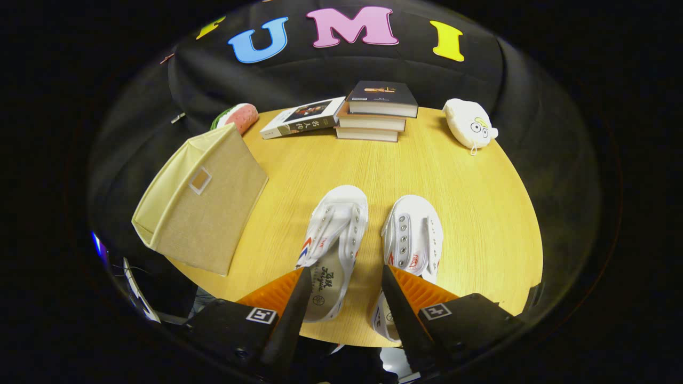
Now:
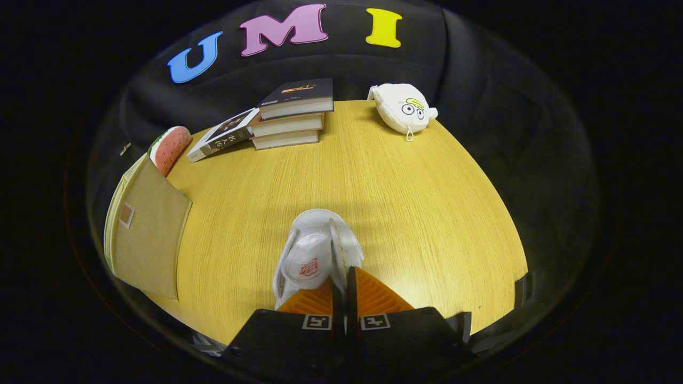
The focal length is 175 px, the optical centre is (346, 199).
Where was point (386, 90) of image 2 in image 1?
[458, 106]
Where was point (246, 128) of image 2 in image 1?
[333, 117]
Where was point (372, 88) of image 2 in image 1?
[447, 103]
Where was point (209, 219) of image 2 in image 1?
[287, 195]
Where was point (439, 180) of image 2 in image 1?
[494, 192]
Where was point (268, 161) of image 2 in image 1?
[351, 151]
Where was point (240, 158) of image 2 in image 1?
[321, 143]
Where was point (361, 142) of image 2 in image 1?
[435, 149]
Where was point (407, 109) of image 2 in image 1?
[475, 127]
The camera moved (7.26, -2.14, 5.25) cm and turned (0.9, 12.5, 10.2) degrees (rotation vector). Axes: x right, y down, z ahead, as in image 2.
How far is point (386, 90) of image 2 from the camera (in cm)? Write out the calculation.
Match in image 1: (458, 106)
Lens distortion: too large to triangulate
Estimated depth: about 33.5 cm
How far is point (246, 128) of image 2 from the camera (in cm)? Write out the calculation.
Match in image 1: (333, 117)
Lens distortion: too large to triangulate
Estimated depth: about 33.0 cm
